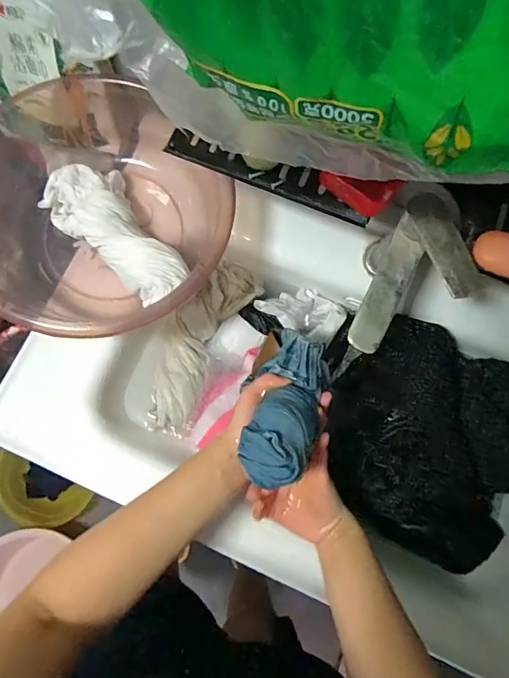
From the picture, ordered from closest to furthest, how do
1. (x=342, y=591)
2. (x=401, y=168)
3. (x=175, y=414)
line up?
(x=401, y=168)
(x=342, y=591)
(x=175, y=414)

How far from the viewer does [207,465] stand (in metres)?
0.464

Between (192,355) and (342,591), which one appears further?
(192,355)

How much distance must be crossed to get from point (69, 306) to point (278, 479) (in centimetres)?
37.5

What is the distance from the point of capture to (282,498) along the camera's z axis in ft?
1.699

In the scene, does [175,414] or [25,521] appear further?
[25,521]

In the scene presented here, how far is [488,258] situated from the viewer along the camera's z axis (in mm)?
461

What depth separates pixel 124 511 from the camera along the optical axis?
0.428 metres

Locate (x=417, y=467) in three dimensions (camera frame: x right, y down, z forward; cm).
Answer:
(21.0, 16.3, 59.1)

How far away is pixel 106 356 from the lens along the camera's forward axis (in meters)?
0.609

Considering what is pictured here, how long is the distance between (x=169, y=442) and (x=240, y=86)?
48.8 cm

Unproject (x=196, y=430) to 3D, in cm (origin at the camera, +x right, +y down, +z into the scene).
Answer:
(-8.6, 12.9, 63.8)

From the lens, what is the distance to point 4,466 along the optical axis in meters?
1.195

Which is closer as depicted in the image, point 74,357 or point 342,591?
point 342,591

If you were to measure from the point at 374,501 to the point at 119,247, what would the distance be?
46.5 centimetres

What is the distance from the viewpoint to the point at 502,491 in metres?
0.611

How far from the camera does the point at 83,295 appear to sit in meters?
0.593

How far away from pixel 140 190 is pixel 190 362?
0.267 meters

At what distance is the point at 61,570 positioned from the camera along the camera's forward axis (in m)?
0.380

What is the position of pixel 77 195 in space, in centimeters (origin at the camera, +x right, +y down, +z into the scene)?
(-24.2, -19.7, 56.4)

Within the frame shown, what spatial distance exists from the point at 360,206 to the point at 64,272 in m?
0.413

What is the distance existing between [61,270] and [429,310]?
531 millimetres

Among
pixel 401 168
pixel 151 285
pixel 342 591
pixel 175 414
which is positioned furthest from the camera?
pixel 175 414
